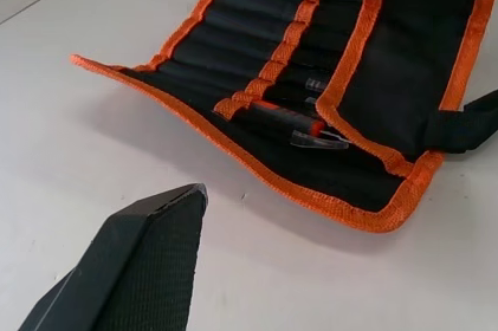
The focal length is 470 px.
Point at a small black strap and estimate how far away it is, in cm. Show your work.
Pixel: (476, 118)
Opposite edges: (465, 105), (481, 145)
Span in the image = √((481 - 465)² + (145 - 105)²) = 43 px
Actual span ≈ 2.0 cm
Distance = focal length × actual span / span in the image = 470 × 2.0 / 43 = 21.9 cm
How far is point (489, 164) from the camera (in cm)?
19.4
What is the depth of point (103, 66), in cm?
21.4
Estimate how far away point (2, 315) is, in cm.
15.5
